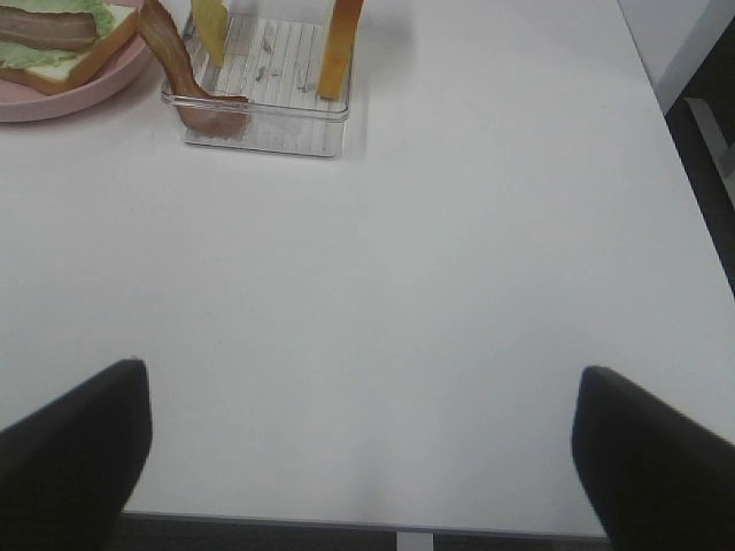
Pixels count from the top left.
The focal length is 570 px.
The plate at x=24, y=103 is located 401 mm from the end effector's fingertips.
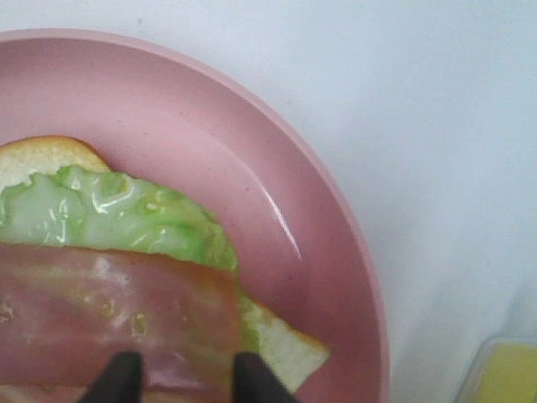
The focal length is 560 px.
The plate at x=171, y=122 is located 115 mm from the end effector's fingertips.
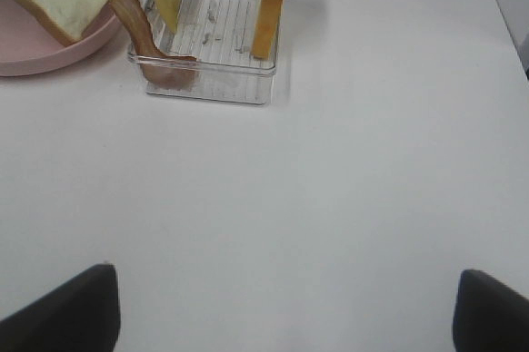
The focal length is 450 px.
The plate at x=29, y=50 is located 442 mm from the end effector's fingertips.
